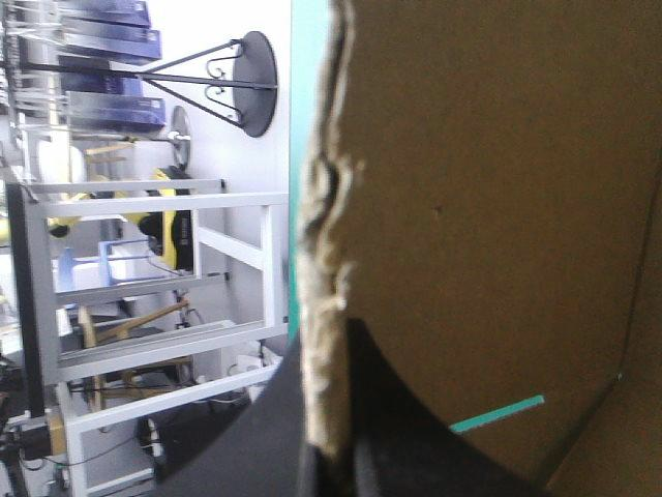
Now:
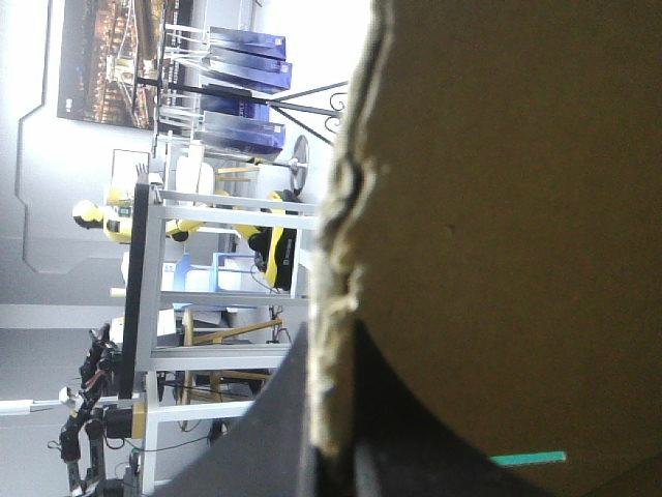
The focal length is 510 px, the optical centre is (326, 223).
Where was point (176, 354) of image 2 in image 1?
[85, 359]
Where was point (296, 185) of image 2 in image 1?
[181, 160]
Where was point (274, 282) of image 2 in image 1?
[175, 264]
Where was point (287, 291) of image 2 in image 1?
[189, 271]
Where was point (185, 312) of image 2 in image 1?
[80, 309]
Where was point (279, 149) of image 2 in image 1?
[161, 125]
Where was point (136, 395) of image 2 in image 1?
[48, 410]
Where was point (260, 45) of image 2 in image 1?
[118, 12]
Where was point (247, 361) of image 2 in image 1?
[166, 351]
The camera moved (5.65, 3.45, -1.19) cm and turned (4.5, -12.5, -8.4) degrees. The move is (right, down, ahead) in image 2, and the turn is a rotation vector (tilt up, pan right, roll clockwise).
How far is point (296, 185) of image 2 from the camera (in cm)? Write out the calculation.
In image 1: (181, 160)
Lens distortion: small
Without the rotation = (181, 160) rotated by (-4.5, 12.5, 8.4) degrees = (304, 190)
Disparity in x = 304 - 296 = 8 px, too small to triangulate
Depth ≈ 356.3 cm
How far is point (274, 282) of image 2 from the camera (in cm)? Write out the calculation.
In image 1: (175, 264)
Lens distortion: small
Without the rotation = (175, 264) rotated by (-4.5, 12.5, 8.4) degrees = (282, 288)
Disparity in x = 282 - 274 = 8 px, too small to triangulate
Depth ≈ 327.2 cm
